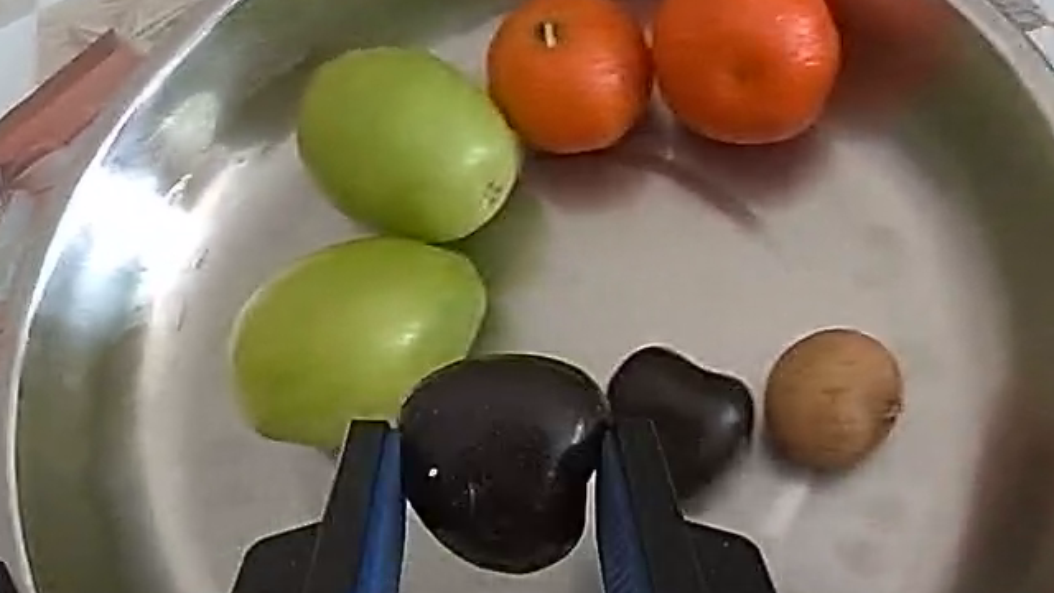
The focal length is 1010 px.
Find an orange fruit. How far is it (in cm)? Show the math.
Pixel: (743, 37)
Opposite edges: (654, 49), (840, 49)
Span in the image = 840 − 654 = 186 px
Physical span ≈ 3.8 cm
Distance = focal length × physical span / span in the image = 1010 × 3.8 / 186 = 20.6 cm
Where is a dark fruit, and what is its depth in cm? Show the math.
Pixel: (506, 430)
Opposite edges: (474, 562), (515, 355)
Span in the image = √((515 − 474)² + (562 − 355)²) = 211 px
Physical span ≈ 2.6 cm
Distance = focal length × physical span / span in the image = 1010 × 2.6 / 211 = 12.4 cm
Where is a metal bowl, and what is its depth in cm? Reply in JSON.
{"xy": [954, 214], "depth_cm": 19.2}
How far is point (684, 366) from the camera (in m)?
0.180
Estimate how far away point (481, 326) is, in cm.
21.7
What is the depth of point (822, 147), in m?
0.212
